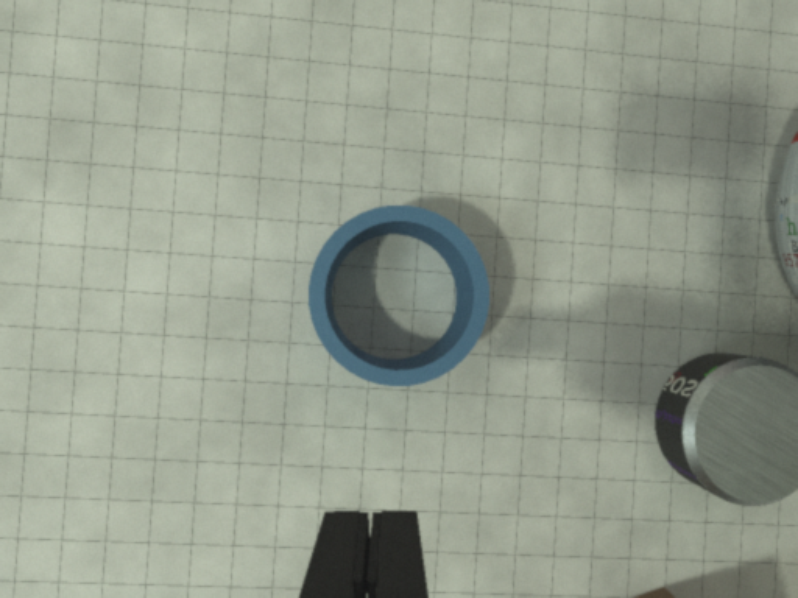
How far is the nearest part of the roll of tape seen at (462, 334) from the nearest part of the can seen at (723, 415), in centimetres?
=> About 13 cm.
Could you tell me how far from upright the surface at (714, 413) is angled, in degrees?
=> About 90 deg.
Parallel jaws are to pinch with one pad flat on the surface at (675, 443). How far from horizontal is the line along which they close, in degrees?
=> About 0 deg.
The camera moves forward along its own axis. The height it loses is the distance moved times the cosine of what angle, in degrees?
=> About 4 deg.
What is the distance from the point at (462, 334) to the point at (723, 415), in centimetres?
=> About 16 cm.
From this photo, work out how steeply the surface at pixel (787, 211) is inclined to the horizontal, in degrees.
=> About 68 deg.
